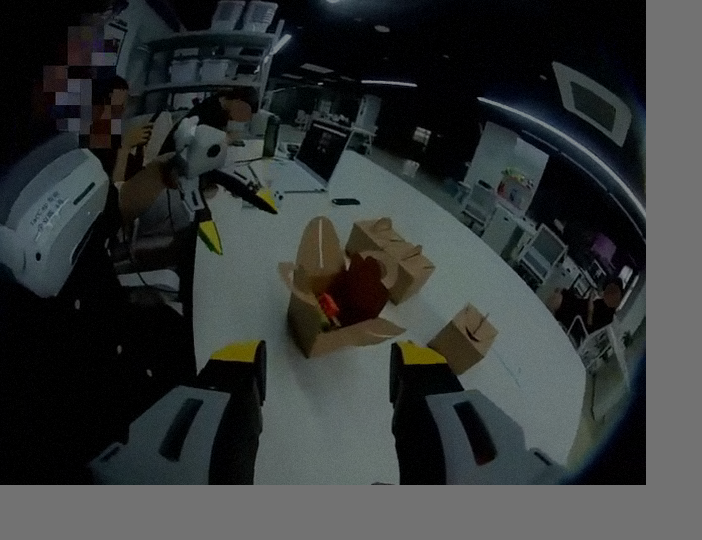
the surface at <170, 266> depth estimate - 0.748 m.
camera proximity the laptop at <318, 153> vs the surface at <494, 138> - The laptop at <318, 153>.
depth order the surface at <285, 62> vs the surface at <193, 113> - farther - The surface at <285, 62>.
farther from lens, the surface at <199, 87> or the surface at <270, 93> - The surface at <270, 93>.
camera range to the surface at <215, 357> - 0.081 m.
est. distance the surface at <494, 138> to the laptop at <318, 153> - 5.214 m.
